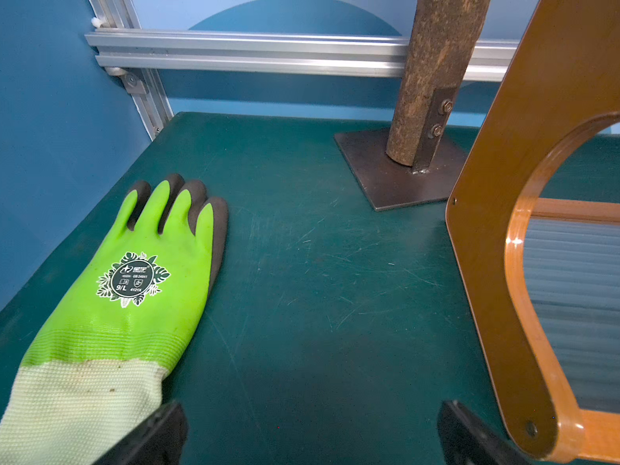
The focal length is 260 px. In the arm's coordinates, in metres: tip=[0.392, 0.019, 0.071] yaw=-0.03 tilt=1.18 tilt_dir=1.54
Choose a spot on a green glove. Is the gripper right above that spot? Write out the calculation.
Green glove: pixel (110, 342)
Spot straight below the gripper: (314, 431)
Error right in the image ≈ -0.125 m
Error up in the image ≈ 0.043 m
Image right, in the arm's axes = (cos(yaw), sin(yaw)) = (cos(-0.03), sin(-0.03)) = (1.000, -0.030)
Image up, in the arm's axes = (-sin(yaw), cos(yaw)) = (0.030, 1.000)
Move = error right * image right + error up * image up = -0.125 * (1.000, -0.030) + 0.043 * (0.030, 1.000) = (-0.124, 0.047) m
New position = tip + move = (0.392, 0.019) + (-0.124, 0.047) = (0.268, 0.066) m
Distance to move = sqrt((-0.124)^2 + 0.047^2) = 0.133 m
Lined up (within 0.02 m)? 0.133 >= 0.02, so no
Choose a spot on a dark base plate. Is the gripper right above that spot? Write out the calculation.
Dark base plate: pixel (394, 188)
Spot straight below the gripper: (314, 431)
Error right in the image ≈ 0.080 m
Error up in the image ≈ 0.188 m
Image right, in the arm's axes = (cos(yaw), sin(yaw)) = (cos(-0.03), sin(-0.03)) = (1.000, -0.030)
Image up, in the arm's axes = (-sin(yaw), cos(yaw)) = (0.030, 1.000)
Move = error right * image right + error up * image up = 0.080 * (1.000, -0.030) + 0.188 * (0.030, 1.000) = (0.086, 0.186) m
New position = tip + move = (0.392, 0.019) + (0.086, 0.186) = (0.478, 0.205) m
Distance to move = sqrt(0.086^2 + 0.186^2) = 0.205 m
Lined up (within 0.02 m)? 0.205 >= 0.02, so no
